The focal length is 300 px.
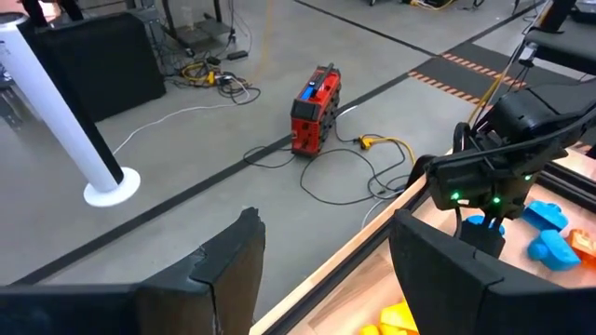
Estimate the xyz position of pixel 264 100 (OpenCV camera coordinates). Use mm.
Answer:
(-279, -551, 2363)

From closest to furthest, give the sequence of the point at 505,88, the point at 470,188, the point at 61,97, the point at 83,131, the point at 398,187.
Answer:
the point at 470,188, the point at 61,97, the point at 83,131, the point at 398,187, the point at 505,88

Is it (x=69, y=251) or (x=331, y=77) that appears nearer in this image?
(x=69, y=251)

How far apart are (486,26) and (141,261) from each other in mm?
4152

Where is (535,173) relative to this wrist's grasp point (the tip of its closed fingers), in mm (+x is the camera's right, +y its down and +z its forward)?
(274, -15, 252)

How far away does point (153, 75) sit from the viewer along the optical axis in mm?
2242

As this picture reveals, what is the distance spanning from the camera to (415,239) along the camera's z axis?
3.32 inches

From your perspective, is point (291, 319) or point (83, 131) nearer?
point (291, 319)

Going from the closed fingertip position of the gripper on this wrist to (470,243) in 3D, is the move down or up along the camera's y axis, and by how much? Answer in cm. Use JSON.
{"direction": "down", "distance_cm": 8.3}

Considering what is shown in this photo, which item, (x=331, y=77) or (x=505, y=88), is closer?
(x=331, y=77)

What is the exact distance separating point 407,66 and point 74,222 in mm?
2787

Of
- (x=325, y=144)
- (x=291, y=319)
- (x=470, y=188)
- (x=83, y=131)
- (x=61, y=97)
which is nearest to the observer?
(x=470, y=188)

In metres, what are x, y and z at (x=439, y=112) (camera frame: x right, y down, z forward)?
(1.053, -0.444, 2.285)

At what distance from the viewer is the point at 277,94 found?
2429 mm

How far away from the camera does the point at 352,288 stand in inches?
19.32

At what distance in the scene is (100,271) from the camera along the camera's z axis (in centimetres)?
138.1

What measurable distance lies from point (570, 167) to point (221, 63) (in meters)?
2.663

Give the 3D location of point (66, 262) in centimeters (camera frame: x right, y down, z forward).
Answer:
(-110.6, 43.7, 141.0)

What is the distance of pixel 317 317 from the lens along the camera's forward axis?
0.459 metres

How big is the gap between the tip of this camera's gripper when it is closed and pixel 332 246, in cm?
142.9

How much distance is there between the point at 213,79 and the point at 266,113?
628mm

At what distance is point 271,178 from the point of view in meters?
1.794

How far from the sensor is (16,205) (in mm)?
1644

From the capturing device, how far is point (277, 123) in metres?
2.163

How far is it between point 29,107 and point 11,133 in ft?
1.011

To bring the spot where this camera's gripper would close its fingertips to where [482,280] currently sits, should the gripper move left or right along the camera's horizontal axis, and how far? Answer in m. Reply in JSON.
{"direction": "right", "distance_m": 0.026}

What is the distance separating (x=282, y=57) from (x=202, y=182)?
5.401 feet
